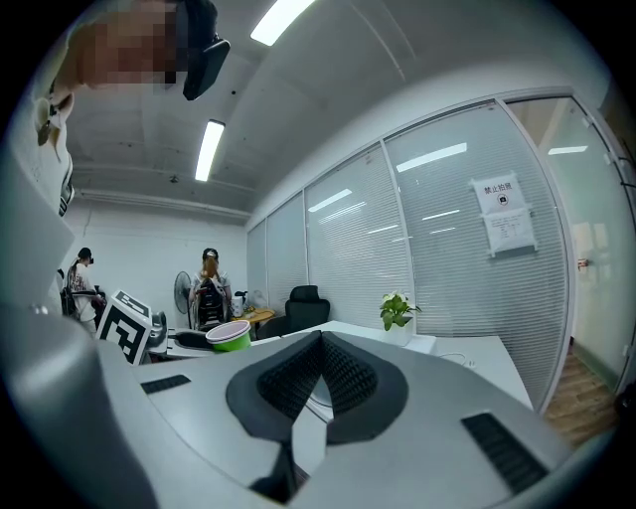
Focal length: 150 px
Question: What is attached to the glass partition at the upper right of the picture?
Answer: A white paper sign

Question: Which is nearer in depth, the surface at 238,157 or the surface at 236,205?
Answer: surface at 238,157

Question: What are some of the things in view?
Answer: People, plant, office chair, fan, sign, ceiling lights, gripper

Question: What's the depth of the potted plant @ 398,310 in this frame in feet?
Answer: 1.2

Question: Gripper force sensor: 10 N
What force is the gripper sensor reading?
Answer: 10 N

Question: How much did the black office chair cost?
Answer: The photo can't show that.

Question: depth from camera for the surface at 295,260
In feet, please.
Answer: 6.5

